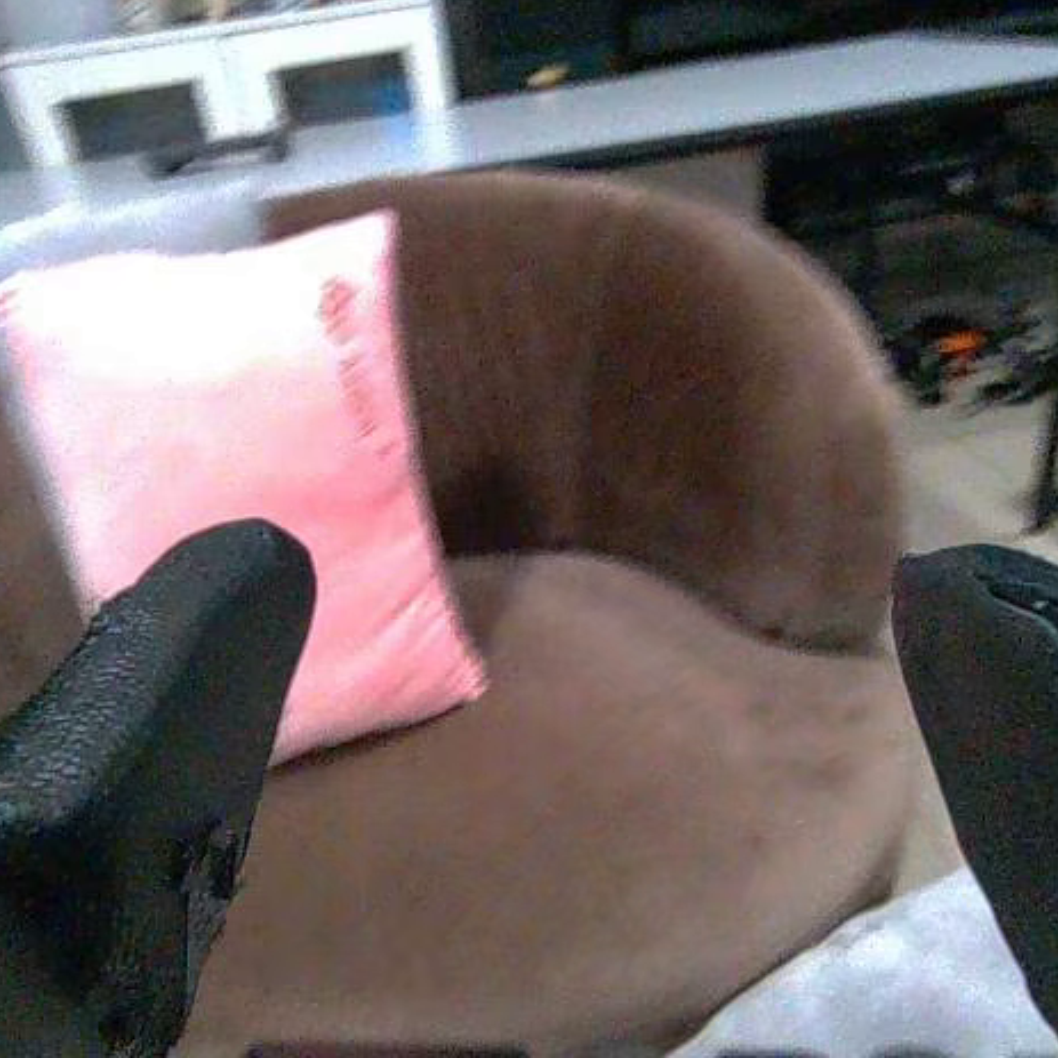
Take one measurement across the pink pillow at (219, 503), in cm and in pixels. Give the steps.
Real size ≈ 25.3 cm
Edge pixels: (61, 534), (420, 464)
Apparent size = sqrt((420 - 61)^2 + (534 - 464)^2) = 366 px
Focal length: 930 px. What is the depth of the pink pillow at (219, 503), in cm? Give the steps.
Distance = focal length * real size / apparent size = 930 * 25.3 / 366 = 64.3 cm
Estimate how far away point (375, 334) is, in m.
0.677
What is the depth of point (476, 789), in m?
0.658
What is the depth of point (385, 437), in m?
0.677
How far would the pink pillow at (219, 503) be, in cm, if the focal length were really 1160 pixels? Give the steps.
Distance = focal length * real size / apparent size = 1160 * 25.3 / 366 = 80.2 cm
